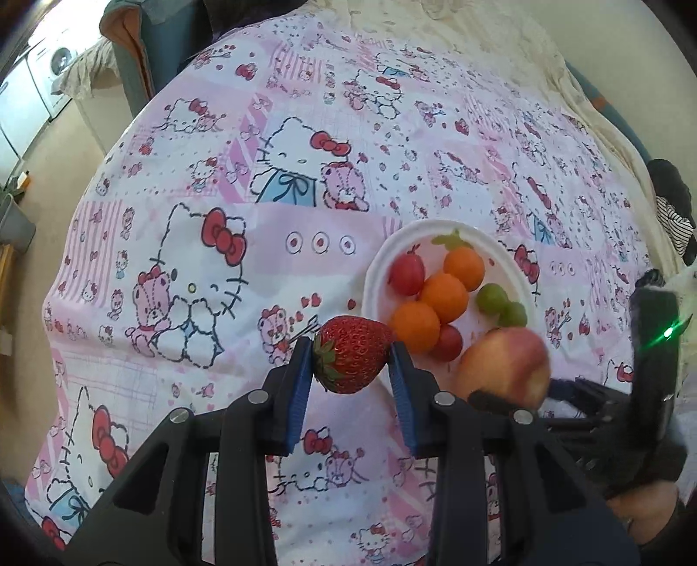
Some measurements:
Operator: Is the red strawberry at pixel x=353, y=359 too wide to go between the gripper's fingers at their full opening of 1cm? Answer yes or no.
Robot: Yes.
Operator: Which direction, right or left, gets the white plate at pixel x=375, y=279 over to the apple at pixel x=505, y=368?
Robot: Right.
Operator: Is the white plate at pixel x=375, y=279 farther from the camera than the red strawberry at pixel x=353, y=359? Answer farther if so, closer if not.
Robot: Farther.
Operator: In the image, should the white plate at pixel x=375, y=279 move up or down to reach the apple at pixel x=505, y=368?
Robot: Down.
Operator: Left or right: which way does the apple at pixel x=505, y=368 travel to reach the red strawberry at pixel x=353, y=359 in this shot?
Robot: Left.
